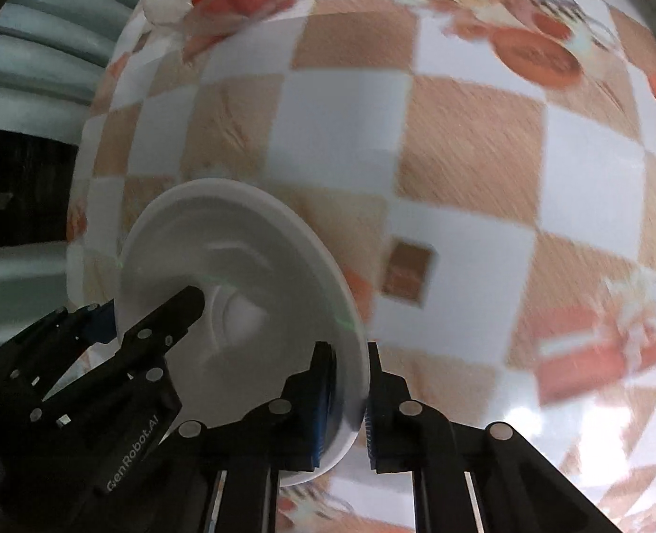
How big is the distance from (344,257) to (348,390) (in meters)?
0.091

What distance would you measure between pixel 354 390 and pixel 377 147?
0.132 metres

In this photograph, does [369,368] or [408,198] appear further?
[408,198]

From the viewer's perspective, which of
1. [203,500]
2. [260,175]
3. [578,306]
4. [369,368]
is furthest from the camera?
[260,175]

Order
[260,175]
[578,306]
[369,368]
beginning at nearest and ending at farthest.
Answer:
[369,368] < [578,306] < [260,175]

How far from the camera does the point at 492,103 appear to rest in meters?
0.135

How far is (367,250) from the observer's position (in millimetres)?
168

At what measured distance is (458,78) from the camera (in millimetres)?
140

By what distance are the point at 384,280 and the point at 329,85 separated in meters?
0.131

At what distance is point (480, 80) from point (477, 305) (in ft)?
0.458

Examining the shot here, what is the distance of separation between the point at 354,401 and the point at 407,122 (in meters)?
0.150

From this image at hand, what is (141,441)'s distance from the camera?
0.221ft

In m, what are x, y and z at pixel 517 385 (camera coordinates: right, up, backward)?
(0.119, -0.075, -0.144)

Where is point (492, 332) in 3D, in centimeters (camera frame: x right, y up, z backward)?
(9.6, -3.8, -14.8)

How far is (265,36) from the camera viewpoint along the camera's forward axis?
177 mm

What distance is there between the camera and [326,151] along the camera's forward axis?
0.170 meters

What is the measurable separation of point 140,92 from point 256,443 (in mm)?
337

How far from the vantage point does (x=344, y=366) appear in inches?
3.75

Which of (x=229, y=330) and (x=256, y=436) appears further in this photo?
(x=229, y=330)

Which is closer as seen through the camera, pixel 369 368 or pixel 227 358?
pixel 369 368

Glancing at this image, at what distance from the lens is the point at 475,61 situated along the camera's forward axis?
0.441ft

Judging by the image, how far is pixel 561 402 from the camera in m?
0.133

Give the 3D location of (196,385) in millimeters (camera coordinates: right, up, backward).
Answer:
(-80, -71, -153)
